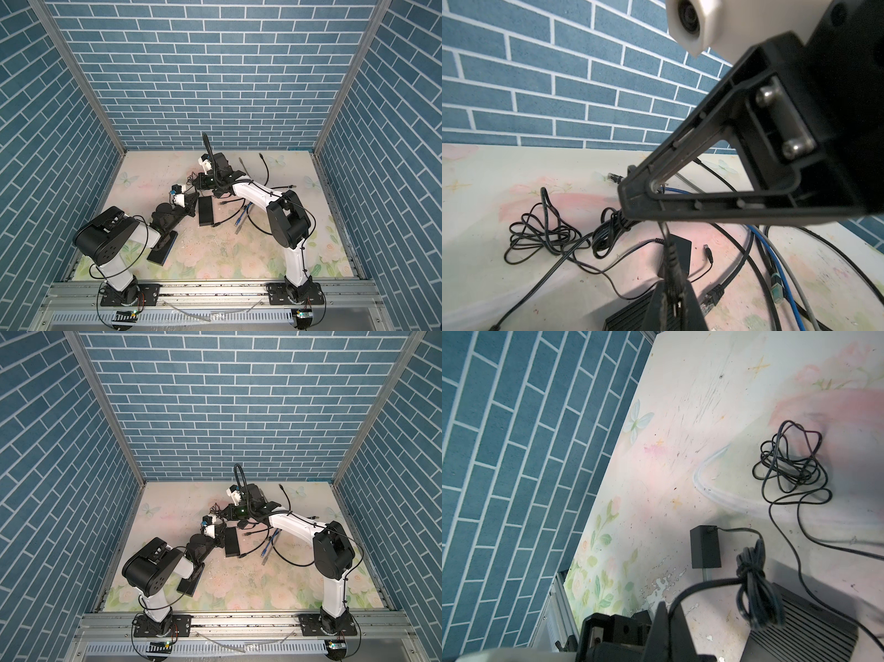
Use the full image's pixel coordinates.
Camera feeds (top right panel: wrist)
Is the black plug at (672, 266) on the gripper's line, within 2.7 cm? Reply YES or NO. YES
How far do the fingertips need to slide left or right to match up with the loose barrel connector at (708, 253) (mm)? 58 mm right
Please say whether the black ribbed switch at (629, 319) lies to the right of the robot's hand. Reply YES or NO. NO
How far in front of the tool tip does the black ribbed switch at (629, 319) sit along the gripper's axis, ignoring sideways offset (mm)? 34 mm
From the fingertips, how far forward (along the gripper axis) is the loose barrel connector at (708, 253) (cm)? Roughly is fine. 14 cm
